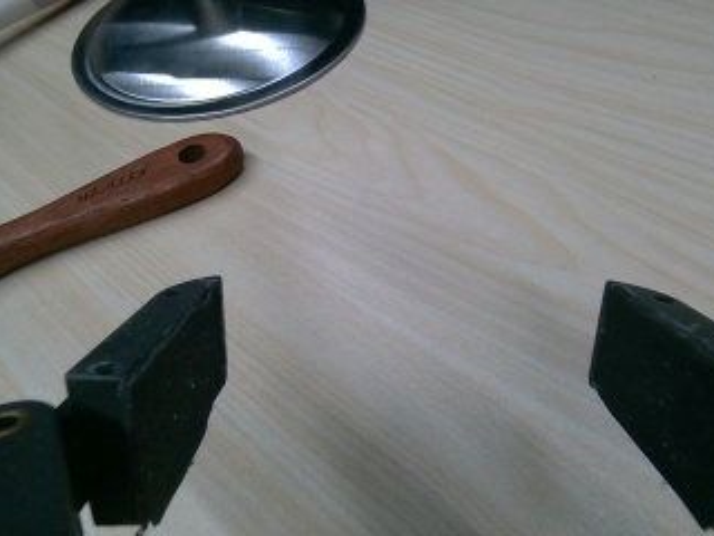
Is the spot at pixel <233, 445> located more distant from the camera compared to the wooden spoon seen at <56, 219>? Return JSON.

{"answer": false}

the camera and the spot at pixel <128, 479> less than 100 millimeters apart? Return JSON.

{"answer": true}

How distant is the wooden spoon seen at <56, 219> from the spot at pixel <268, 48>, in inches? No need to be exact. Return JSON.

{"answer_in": 5}

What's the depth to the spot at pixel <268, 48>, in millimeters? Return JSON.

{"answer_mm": 223}

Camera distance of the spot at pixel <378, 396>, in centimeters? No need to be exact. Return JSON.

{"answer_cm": 13}

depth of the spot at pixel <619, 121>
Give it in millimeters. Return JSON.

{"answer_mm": 185}

